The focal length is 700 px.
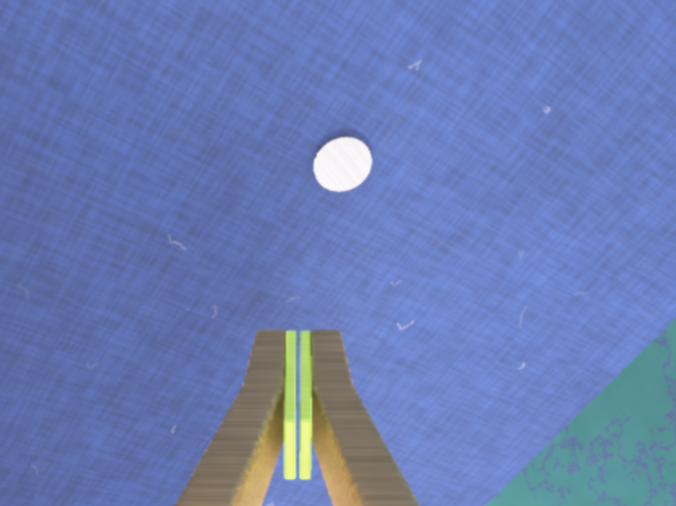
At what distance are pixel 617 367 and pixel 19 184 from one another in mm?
270

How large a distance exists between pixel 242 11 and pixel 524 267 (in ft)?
0.504

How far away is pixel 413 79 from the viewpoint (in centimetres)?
23.1

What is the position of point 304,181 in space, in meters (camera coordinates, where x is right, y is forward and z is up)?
(-0.012, 0.242, 0.025)

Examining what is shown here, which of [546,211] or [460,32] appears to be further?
[546,211]

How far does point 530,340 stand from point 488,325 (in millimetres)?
24

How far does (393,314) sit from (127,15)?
0.152 meters

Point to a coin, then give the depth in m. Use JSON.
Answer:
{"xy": [342, 163], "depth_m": 0.239}

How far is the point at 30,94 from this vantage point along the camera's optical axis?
203 mm

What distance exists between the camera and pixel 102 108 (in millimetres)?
211

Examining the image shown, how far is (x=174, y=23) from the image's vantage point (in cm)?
20.2

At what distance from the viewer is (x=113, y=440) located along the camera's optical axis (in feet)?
0.938

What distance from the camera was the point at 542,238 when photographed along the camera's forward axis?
282 millimetres

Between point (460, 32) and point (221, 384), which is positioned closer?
point (460, 32)

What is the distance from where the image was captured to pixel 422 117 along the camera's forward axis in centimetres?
24.0

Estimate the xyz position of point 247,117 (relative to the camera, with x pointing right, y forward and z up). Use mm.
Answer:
(-29, 224, 44)

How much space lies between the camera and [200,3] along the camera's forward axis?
0.201 meters
